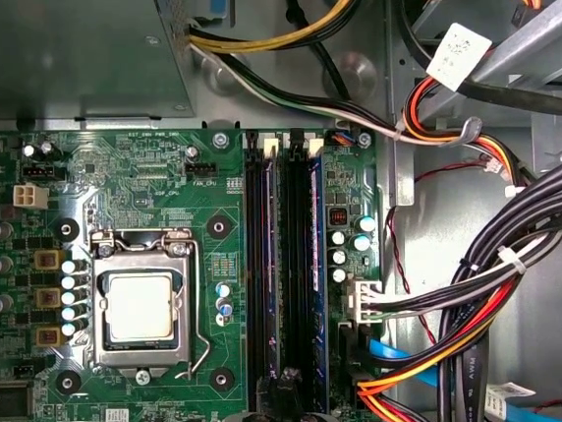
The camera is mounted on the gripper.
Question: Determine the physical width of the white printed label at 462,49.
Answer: The physical width of the white printed label at 462,49 comes out to 0.5 in.

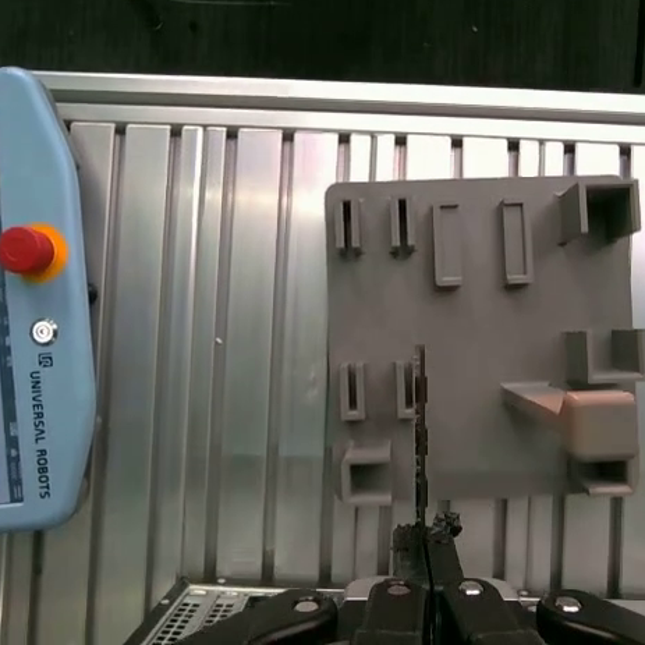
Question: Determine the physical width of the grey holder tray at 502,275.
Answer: The physical width of the grey holder tray at 502,275 comes out to 7.9 in.

